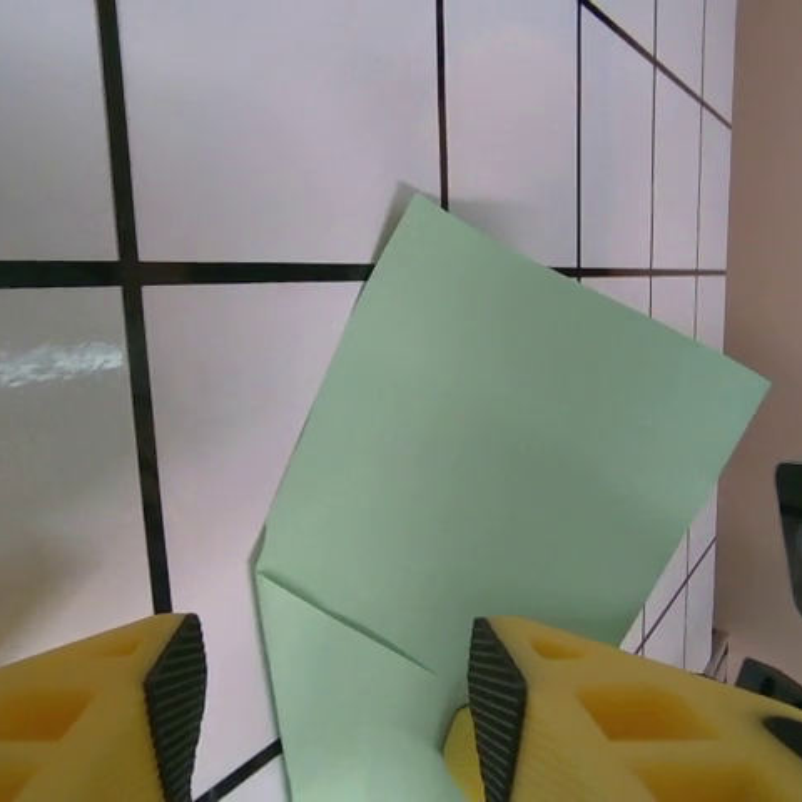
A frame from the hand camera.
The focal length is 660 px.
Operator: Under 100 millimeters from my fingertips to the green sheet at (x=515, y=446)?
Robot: Yes
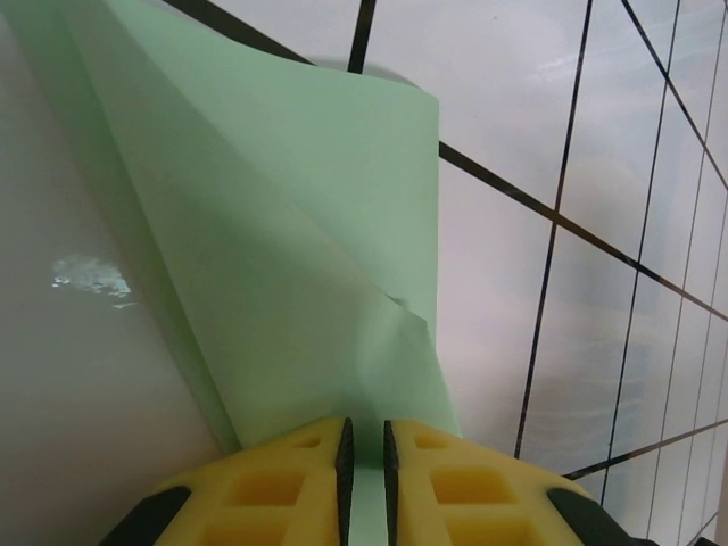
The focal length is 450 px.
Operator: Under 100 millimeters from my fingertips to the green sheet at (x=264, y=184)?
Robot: Yes
